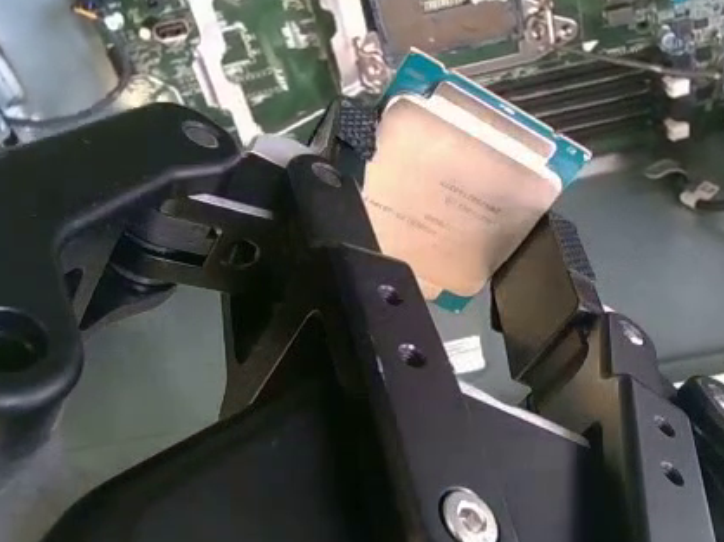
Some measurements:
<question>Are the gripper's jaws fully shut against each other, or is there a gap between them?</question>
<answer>There is a gap between the jaws, with an object held in it.</answer>
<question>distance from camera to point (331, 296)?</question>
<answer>87 millimetres</answer>
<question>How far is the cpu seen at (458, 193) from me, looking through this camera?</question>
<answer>138 millimetres</answer>
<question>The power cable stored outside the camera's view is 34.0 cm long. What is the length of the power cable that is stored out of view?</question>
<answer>34.0 cm</answer>
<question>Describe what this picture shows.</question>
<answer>A black robotic gripper holds a computer processor over an open computer chassis with a green circuit board in the background.</answer>
